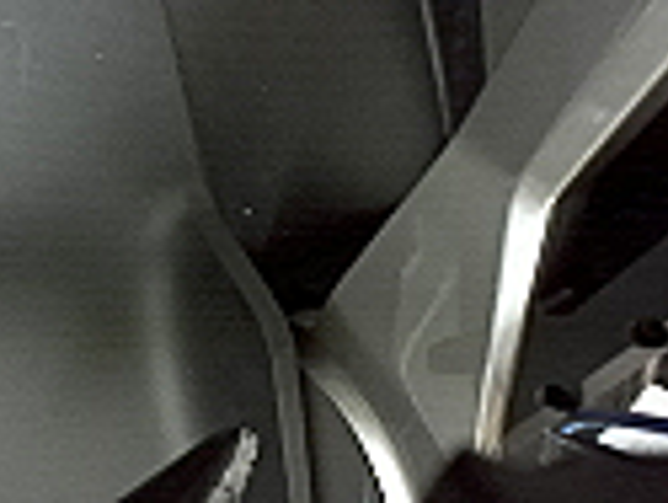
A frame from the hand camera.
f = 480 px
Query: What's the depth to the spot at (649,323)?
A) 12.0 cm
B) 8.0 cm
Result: A) 12.0 cm
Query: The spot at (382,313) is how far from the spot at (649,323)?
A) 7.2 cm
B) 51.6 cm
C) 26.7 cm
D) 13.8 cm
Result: A) 7.2 cm
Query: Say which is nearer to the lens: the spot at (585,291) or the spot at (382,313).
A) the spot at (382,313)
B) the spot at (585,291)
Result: B) the spot at (585,291)
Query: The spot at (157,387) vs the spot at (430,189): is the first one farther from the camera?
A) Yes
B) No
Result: A) Yes
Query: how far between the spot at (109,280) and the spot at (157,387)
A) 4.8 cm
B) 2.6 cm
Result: A) 4.8 cm
